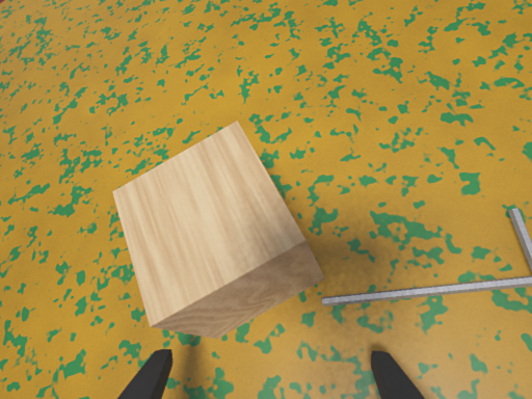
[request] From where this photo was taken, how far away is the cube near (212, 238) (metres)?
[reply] 0.113 metres.
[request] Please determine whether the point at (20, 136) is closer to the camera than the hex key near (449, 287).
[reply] No.
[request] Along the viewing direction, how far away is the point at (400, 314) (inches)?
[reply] 5.4 inches.
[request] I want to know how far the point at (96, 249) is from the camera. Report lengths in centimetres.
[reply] 18.8 centimetres.
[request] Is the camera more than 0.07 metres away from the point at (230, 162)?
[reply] Yes.
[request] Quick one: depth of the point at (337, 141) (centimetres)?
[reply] 17.7 centimetres.
